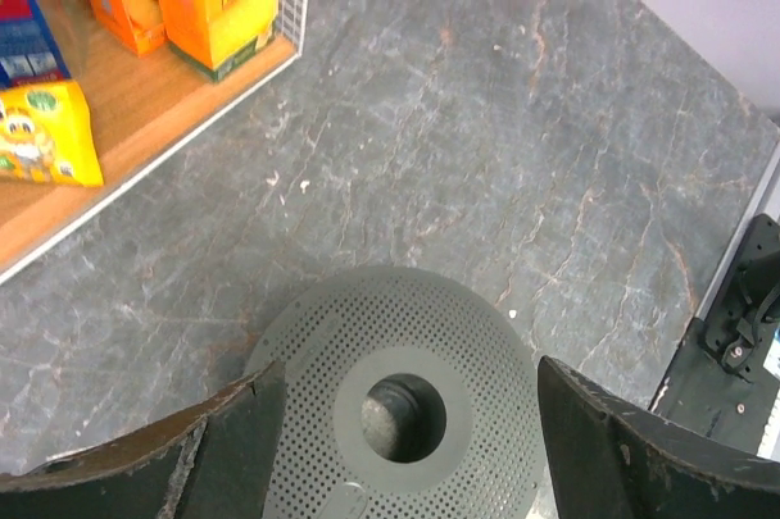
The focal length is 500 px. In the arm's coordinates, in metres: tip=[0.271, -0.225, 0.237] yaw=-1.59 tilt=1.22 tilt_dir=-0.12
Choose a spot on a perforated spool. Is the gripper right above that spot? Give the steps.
Perforated spool: pixel (422, 513)
Where the gripper would land: (340, 430)
Error right in the picture ≈ 0.050 m
Error up in the picture ≈ -0.046 m
Picture right, in the arm's axes = (cos(yaw), sin(yaw)) = (cos(-1.59), sin(-1.59)) = (-0.019, -1.000)
Picture up, in the arm's axes = (-sin(yaw), cos(yaw)) = (1.000, -0.019)
Move = error right × picture right + error up × picture up = 0.050 × (-0.019, -1.000) + (-0.046) × (1.000, -0.019) = (-0.047, -0.049) m
New position = tip + move = (0.271, -0.225) + (-0.047, -0.049) = (0.224, -0.274) m
Length of the move = √((-0.047)² + (-0.049)²) = 0.068 m
Lined up (within 0.02 m)? 0.068 ≥ 0.02, so no
